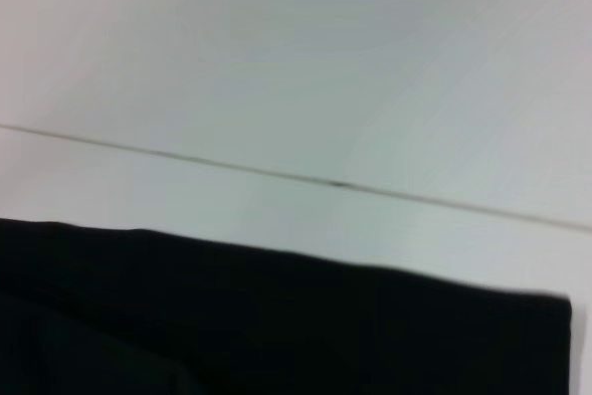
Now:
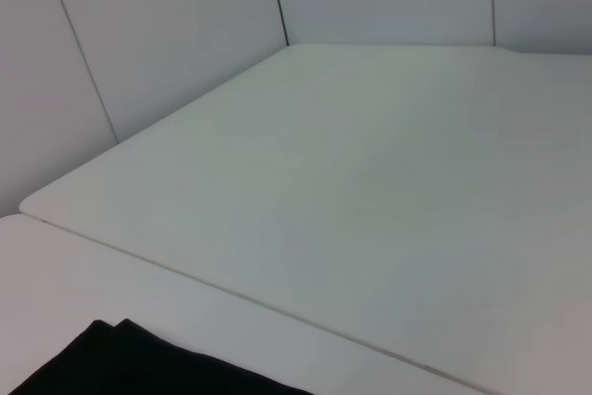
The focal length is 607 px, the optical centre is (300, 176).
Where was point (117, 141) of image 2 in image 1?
out of view
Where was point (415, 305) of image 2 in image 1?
[189, 111]
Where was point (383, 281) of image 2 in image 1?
[161, 97]
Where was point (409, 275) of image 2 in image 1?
[186, 89]
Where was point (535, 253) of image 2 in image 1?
[299, 56]
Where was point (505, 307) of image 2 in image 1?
[267, 101]
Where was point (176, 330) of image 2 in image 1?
out of view
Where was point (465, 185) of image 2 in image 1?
[246, 7]
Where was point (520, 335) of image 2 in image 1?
[276, 120]
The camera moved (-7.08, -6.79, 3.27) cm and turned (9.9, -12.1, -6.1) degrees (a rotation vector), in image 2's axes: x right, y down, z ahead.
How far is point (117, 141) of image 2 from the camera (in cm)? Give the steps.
Same point in image 1: out of view, so can't triangulate
Estimated depth ≈ 89.1 cm
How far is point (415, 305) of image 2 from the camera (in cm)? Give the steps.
Same point in image 1: (189, 111)
Lens distortion: small
With the camera's turn undone = (189, 111) rotated by (-9.9, 12.1, 6.1) degrees = (320, 212)
Shift in x = 320 − 415 = -95 px
Pixels from centre = 320 − 300 = 20 px
Depth = (focal length × move right − pixels from centre × move ahead) / shift = (607 × (-7.08) − 20 × 3.27) / (-95) = (-4297.56 − 65.4) / (-95) = -4362.96 / (-95) = 45.9 cm
